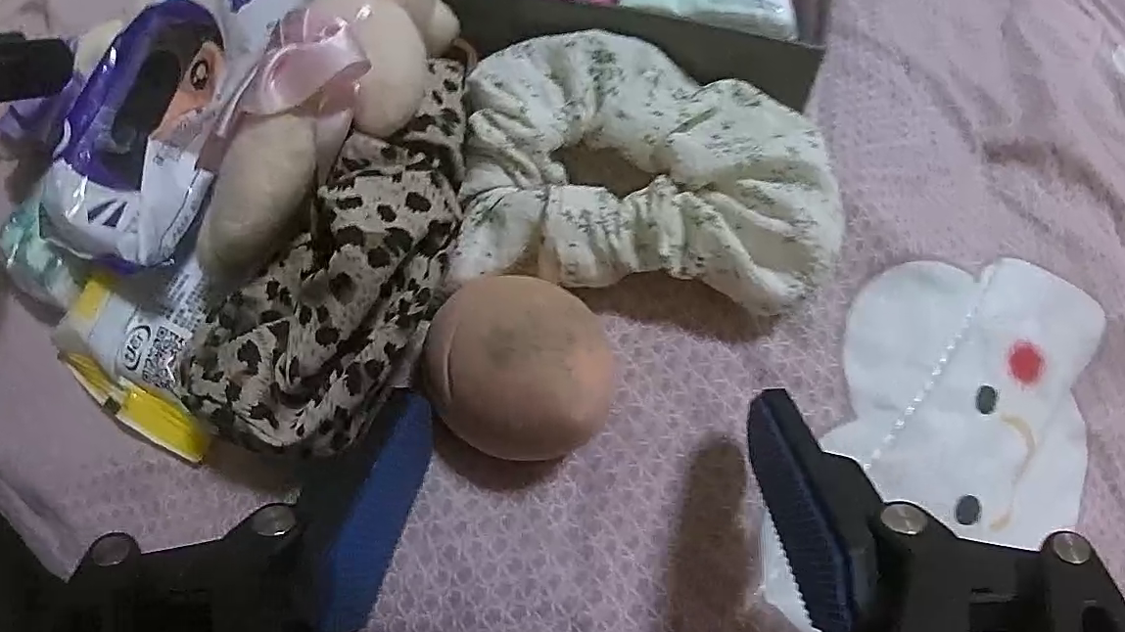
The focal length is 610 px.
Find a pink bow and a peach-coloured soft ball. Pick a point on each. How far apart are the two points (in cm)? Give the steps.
Pink bow: pixel (342, 80), depth ≈ 11.0 cm
Peach-coloured soft ball: pixel (520, 369), depth ≈ 10.5 cm
Gap in the image plane ≈ 6.6 cm
Depth gap = 11.0 - 10.5 = 0.5 cm
Straight-line distance = √(gap in the image plane² + depth gap²) = √(6.6² + 0.5²) = 6.6 cm
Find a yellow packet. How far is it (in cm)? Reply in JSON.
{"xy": [136, 364], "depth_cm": 11.7}
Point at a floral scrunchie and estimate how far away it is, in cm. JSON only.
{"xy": [655, 178], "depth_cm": 15.5}
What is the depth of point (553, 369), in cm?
10.5
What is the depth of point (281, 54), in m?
0.111
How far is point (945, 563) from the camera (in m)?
0.062
